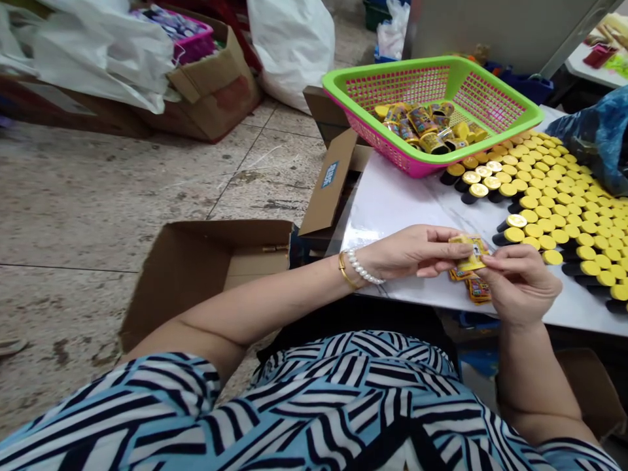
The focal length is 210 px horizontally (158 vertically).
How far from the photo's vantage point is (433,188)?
1.089 ft

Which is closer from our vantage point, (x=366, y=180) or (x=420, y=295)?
(x=420, y=295)

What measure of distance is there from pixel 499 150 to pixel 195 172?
139.0 centimetres

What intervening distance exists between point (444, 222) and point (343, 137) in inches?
24.39

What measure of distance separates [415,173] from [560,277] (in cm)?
35.3

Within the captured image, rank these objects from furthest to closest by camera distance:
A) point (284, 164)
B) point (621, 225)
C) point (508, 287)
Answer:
point (284, 164) > point (621, 225) > point (508, 287)

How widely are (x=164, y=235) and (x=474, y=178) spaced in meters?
0.88

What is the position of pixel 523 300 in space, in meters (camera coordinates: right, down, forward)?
(0.199, 0.091, 0.152)

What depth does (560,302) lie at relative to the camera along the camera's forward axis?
220 millimetres

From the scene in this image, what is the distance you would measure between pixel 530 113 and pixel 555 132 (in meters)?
0.14

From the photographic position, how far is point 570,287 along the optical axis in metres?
0.22

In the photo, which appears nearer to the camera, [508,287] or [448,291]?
[508,287]

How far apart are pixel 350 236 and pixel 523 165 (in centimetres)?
36.7

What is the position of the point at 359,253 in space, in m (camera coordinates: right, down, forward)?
(0.045, 0.026, 0.234)

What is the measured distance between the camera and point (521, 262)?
0.473ft

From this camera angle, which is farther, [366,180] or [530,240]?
[366,180]

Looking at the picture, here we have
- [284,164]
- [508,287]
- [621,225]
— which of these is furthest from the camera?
[284,164]

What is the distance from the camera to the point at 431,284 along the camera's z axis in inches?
10.71

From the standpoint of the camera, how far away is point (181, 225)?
92.0cm

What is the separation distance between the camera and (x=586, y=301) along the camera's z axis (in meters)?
0.21

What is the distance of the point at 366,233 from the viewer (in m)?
0.32

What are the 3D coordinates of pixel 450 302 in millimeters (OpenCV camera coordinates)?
(177, 127, 253)

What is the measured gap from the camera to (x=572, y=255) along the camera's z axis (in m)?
0.23
